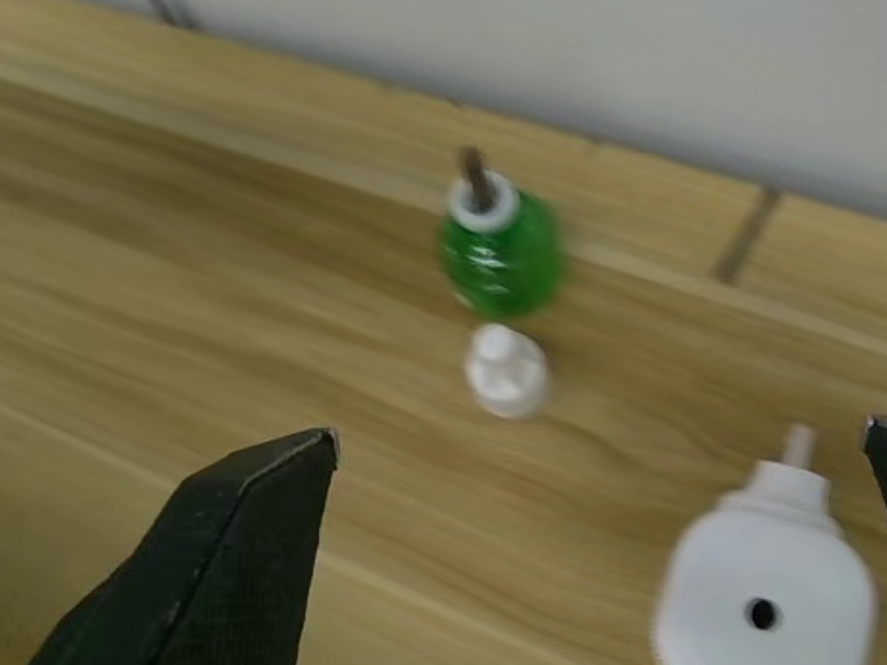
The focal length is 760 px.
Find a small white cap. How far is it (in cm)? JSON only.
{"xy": [506, 366], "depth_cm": 25.5}
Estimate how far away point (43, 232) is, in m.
0.331
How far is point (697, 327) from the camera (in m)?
0.279
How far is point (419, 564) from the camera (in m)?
0.259
